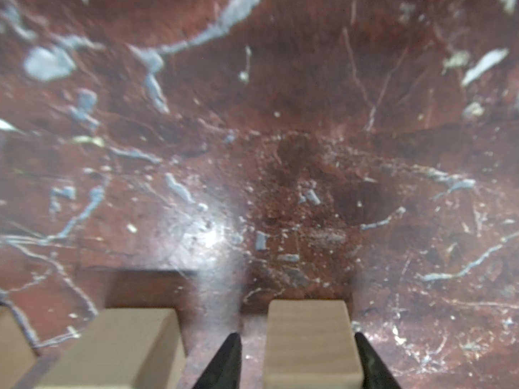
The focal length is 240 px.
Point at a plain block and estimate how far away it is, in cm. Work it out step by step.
Location: (313, 370)
Endpoints: (264, 363), (360, 363)
Apparent size = 360 - 264 = 96 px
Actual size ~ 3.0 cm
Depth = focal length * actual size / apparent size = 240 * 3.0 / 96 = 7.5 cm
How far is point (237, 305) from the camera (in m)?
0.097
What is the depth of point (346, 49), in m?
0.065
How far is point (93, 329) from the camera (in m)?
0.087
